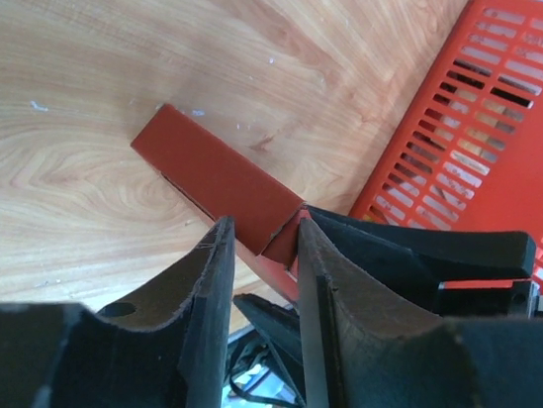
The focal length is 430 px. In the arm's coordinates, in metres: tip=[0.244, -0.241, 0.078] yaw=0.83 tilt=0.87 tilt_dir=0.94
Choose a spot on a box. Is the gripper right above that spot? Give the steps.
Box: pixel (217, 170)
Going straight down, the gripper lands at: (235, 203)
Offset right in the picture ≈ 0.007 m (measured parallel to the ground, though from here the point appears left of the landing spot)
Offset up in the picture ≈ 0.001 m
Picture right, in the arm's axes = (cos(yaw), sin(yaw)) = (cos(0.83), sin(0.83)) = (0.675, 0.738)
Picture up, in the arm's axes = (-sin(yaw), cos(yaw)) = (-0.738, 0.675)
Move = offset right × picture right + offset up × picture up = 0.007 × (0.675, 0.738) + 0.001 × (-0.738, 0.675) = (0.004, 0.006) m
Goal = tip + move = (0.244, -0.241) + (0.004, 0.006) = (0.248, -0.235) m
Length of the move = √(0.004² + 0.006²) = 0.007 m
Lined up (within 0.02 m)? 0.007 < 0.02, so yes
